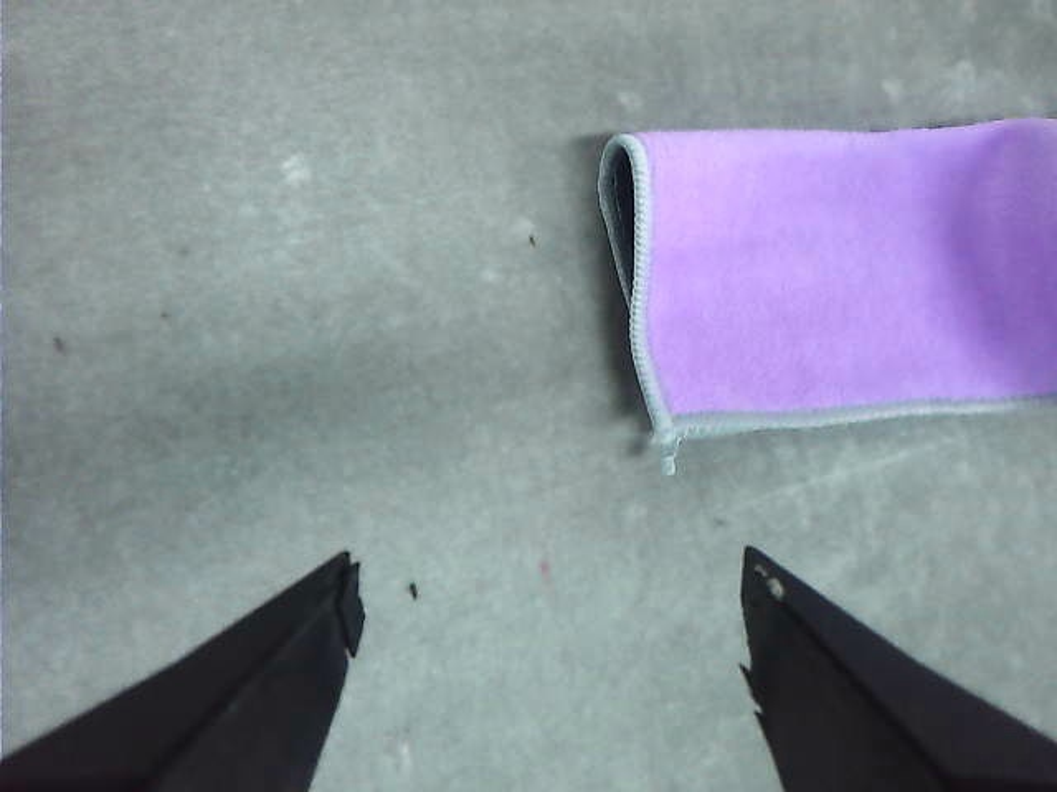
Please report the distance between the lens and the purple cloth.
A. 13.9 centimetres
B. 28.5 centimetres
B. 28.5 centimetres
